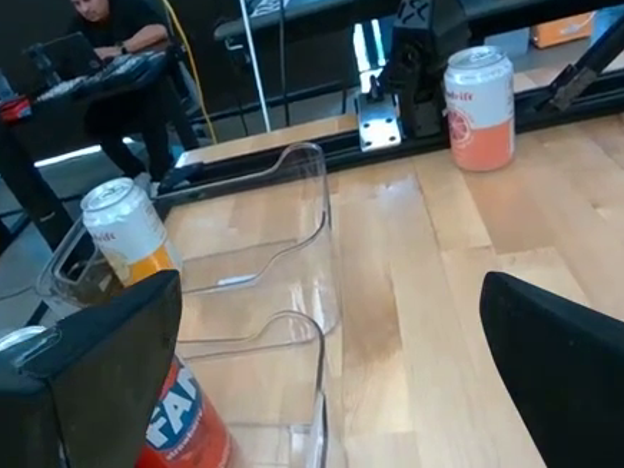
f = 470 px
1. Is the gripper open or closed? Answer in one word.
Open
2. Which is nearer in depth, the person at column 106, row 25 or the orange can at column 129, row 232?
Should be the orange can.
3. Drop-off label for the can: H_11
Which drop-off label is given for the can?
The can's drop-off label is H_11.
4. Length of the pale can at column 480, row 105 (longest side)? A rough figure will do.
Around 0.13 m long.
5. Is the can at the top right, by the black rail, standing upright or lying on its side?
It is standing upright.
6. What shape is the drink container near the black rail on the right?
It is a cylinder.
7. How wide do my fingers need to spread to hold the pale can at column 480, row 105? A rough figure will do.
Approximately 0.07 m.
